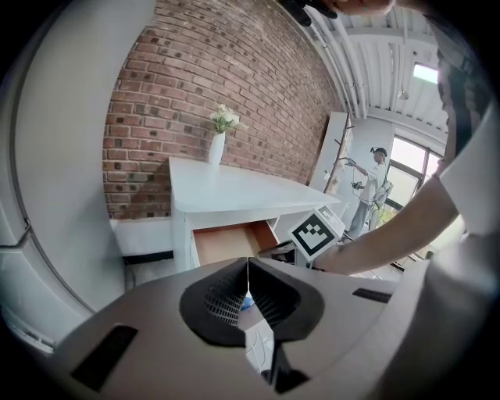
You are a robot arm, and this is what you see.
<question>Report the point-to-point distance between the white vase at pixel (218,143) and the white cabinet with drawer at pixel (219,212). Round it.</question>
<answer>About 50 centimetres.</answer>
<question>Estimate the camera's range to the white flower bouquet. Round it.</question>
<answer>About 49 centimetres.</answer>
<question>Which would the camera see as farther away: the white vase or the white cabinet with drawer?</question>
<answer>The white vase.</answer>
